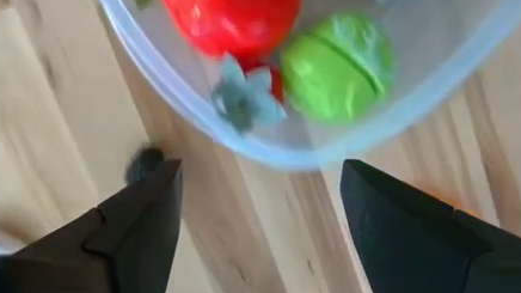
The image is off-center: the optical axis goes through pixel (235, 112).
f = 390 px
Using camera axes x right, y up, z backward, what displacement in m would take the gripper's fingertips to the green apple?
(0.036, 0.038, -0.063)
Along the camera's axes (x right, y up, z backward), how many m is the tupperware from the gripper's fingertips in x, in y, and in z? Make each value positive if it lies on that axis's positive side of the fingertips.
(0.039, 0.005, -0.114)
